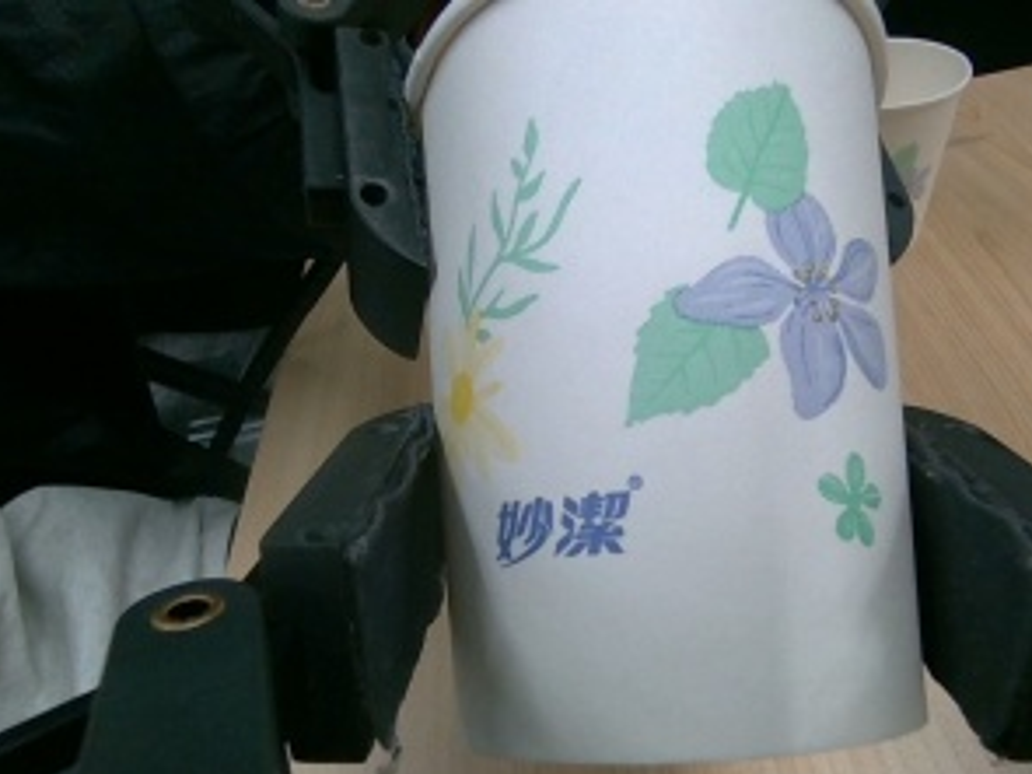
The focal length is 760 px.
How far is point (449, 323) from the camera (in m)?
0.085
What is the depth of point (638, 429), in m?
0.073
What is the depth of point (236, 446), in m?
0.406
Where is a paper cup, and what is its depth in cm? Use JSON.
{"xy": [662, 327], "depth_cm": 7.4}
